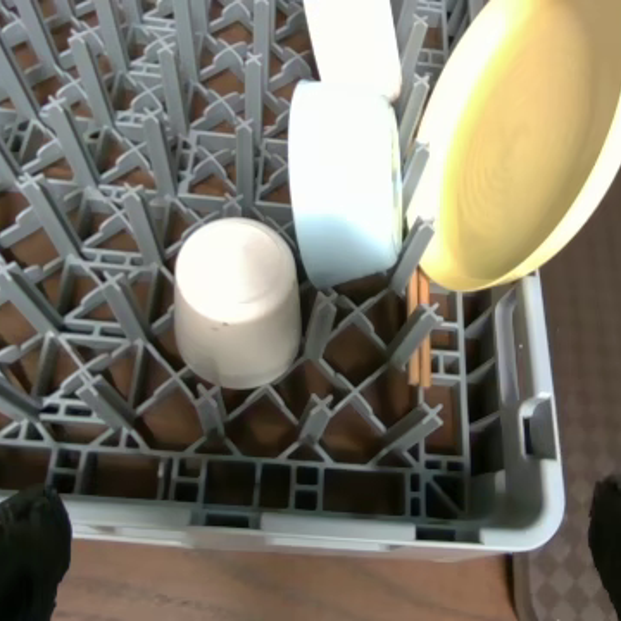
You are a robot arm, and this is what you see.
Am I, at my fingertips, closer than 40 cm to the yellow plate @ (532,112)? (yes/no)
Yes

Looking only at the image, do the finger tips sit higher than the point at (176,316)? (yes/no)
No

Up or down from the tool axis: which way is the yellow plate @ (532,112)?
Up

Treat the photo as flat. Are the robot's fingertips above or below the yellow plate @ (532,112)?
Below

